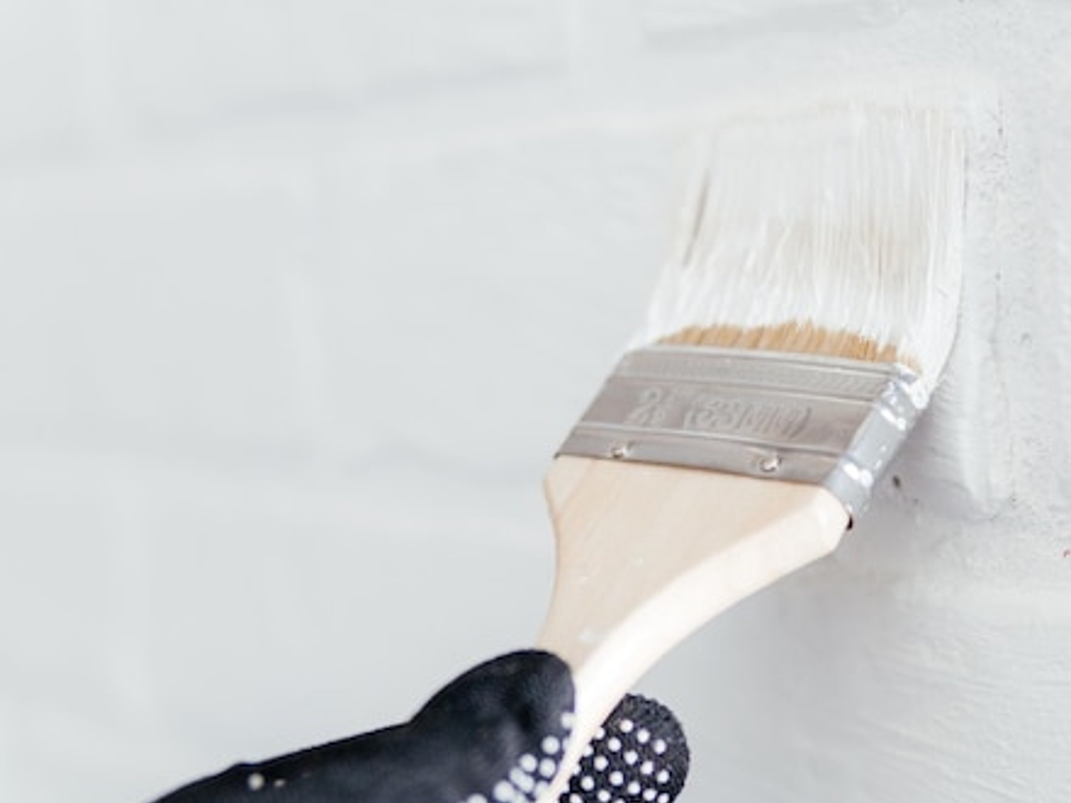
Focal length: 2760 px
longest side of the metal ferrule ... 6.7 cm.
the paint brush seen at (x=733, y=419) depth (from camera) ... 56.7 cm.
the white bristle seen at (x=823, y=232) observed depth ... 58.9 cm.
